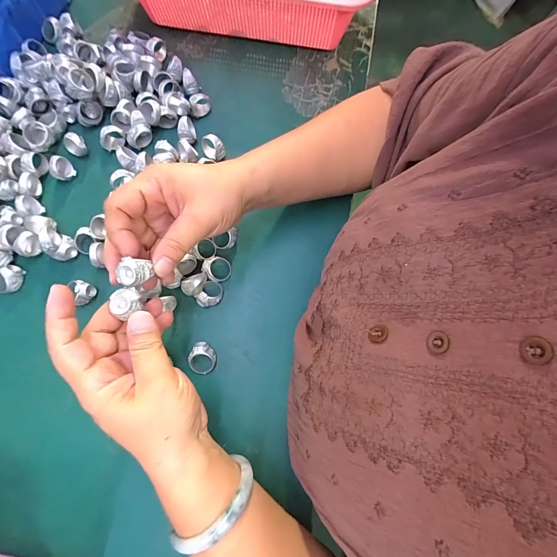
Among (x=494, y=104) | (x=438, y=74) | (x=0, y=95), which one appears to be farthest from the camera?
(x=0, y=95)

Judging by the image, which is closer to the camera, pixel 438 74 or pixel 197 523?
pixel 197 523

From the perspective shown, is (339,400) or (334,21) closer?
(339,400)

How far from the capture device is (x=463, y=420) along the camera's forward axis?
15.9 centimetres

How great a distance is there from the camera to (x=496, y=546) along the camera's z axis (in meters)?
0.132

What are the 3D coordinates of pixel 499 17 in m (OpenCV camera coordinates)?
(1.006, -1.188, 1.461)

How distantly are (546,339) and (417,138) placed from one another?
0.171 meters

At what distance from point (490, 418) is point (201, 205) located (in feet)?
0.705

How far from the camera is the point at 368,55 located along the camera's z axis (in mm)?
421

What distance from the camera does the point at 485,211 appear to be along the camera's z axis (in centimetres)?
18.5

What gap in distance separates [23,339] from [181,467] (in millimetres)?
229

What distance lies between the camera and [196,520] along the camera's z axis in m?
0.206

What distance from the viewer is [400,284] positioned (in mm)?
207

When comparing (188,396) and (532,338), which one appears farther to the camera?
(188,396)

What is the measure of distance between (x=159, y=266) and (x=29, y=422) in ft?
0.711

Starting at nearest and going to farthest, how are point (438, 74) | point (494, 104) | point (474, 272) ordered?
point (474, 272), point (494, 104), point (438, 74)

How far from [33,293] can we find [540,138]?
0.427m

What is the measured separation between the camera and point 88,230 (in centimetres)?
32.5

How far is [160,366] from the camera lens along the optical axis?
0.209 meters

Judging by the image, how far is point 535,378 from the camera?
0.147m

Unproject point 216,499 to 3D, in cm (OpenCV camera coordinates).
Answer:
(-4.1, 14.5, 21.1)

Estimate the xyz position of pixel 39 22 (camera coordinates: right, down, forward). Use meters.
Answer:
(-0.285, -0.305, 0.382)

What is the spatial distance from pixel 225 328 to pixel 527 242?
0.251 metres
